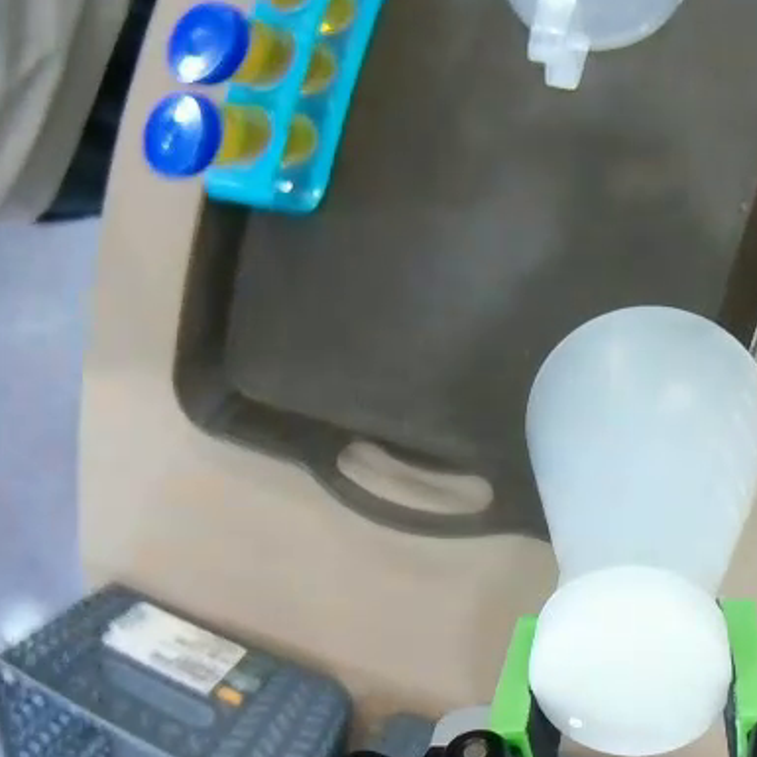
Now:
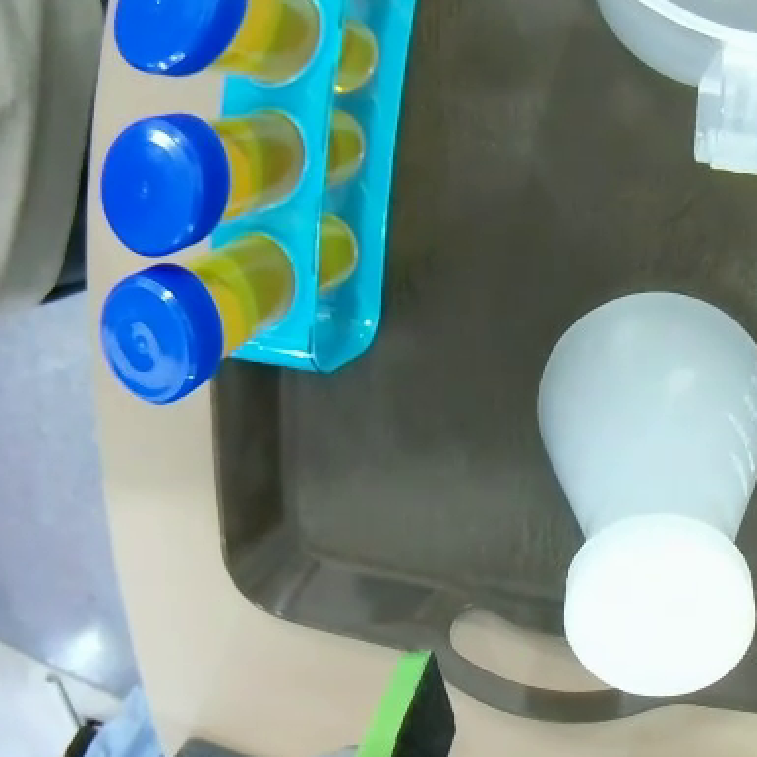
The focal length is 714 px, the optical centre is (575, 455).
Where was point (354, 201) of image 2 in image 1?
[322, 105]
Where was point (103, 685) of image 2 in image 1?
hidden
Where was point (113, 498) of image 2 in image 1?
[92, 341]
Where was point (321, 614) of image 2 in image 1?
[241, 431]
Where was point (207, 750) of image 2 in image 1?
[123, 591]
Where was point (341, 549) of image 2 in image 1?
[267, 385]
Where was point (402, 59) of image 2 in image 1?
[370, 17]
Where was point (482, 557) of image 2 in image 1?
[375, 396]
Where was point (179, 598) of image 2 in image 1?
[128, 434]
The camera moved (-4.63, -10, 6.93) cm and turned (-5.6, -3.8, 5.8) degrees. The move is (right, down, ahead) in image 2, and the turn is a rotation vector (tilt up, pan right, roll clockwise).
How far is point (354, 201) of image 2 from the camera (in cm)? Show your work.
Match in image 1: (322, 105)
Lens distortion: too large to triangulate
Estimated depth ≈ 22.1 cm
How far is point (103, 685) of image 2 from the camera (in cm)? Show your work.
Match in image 1: hidden, so can't triangulate
Estimated depth ≈ 172.8 cm
